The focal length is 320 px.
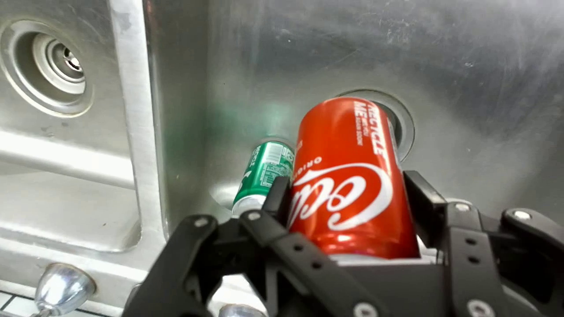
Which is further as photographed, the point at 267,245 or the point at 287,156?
the point at 287,156

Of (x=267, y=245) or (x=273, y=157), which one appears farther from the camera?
(x=273, y=157)

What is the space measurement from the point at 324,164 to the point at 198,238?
0.06 metres

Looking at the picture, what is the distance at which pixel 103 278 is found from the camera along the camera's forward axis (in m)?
0.36

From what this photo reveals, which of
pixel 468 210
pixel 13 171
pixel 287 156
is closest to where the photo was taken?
pixel 468 210

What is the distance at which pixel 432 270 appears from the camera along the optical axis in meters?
0.09

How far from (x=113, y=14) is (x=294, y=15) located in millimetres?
159

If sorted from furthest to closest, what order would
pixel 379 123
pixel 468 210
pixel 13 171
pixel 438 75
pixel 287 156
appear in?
1. pixel 13 171
2. pixel 287 156
3. pixel 438 75
4. pixel 379 123
5. pixel 468 210

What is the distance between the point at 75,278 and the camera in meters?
0.36

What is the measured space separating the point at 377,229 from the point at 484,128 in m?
0.28

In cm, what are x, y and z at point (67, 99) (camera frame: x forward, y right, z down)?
(41.5, -28.1, -7.2)

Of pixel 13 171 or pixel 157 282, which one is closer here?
pixel 157 282

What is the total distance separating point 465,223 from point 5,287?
1.764ft

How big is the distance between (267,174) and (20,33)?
32.6cm

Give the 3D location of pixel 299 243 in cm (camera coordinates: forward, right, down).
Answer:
(9.3, 0.4, 2.6)

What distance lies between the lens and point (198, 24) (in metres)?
0.27

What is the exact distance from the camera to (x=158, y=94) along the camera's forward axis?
0.768ft

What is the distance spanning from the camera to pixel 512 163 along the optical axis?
13.34 inches

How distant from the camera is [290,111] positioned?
0.36 meters

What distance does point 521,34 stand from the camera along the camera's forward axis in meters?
0.28

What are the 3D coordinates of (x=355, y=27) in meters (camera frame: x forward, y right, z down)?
(0.303, 0.067, -0.120)

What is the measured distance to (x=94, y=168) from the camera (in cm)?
41.4

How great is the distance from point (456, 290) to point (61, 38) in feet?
1.44
